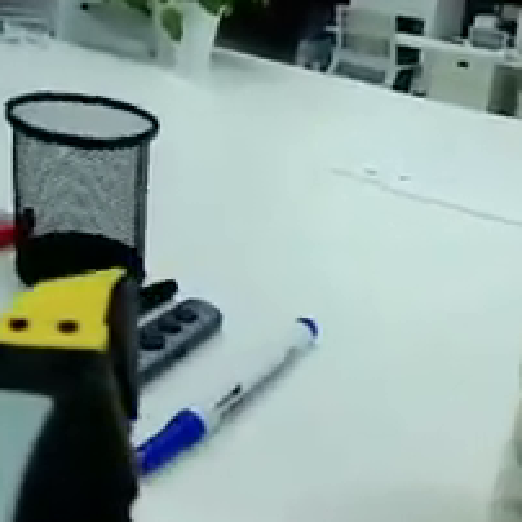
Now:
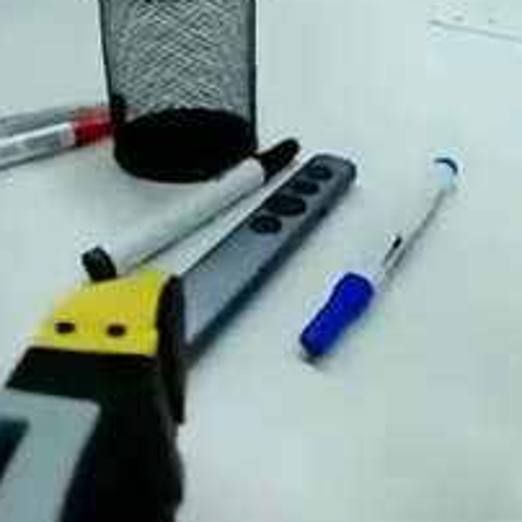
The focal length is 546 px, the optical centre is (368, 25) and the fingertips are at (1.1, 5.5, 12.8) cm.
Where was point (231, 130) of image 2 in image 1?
[123, 259]
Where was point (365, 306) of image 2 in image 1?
[196, 440]
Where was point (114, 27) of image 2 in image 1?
[22, 152]
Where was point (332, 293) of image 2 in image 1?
[166, 424]
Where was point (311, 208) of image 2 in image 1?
[170, 346]
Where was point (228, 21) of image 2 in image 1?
[123, 167]
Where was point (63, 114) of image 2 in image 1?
out of view
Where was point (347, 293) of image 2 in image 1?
[181, 426]
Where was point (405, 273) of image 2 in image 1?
[243, 417]
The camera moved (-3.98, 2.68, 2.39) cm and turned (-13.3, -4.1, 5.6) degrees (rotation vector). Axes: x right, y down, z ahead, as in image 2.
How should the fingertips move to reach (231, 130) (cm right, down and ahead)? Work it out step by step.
In image 1: (123, 259)
Lens distortion: too large to triangulate
Estimated depth ≈ 25.7 cm
Right of the camera ≈ -6.7 cm
Down from the camera ≈ 5.1 cm
From the fingertips = (right, down, depth) − fingertips = (-6.7, 5.1, 25.7) − (1.1, 5.5, 12.8) = (-7.8, -0.4, 12.9) cm
Between the fingers? no
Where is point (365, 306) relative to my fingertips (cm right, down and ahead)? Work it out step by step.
In image 1: (196, 440)
Lens distortion: too large to triangulate
Estimated depth ≈ 17.1 cm
Right of the camera ≈ -0.1 cm
Down from the camera ≈ 9.7 cm
From the fingertips = (right, down, depth) − fingertips = (-0.1, 9.7, 17.1) − (1.1, 5.5, 12.8) = (-1.2, 4.2, 4.3) cm
Between the fingers? no
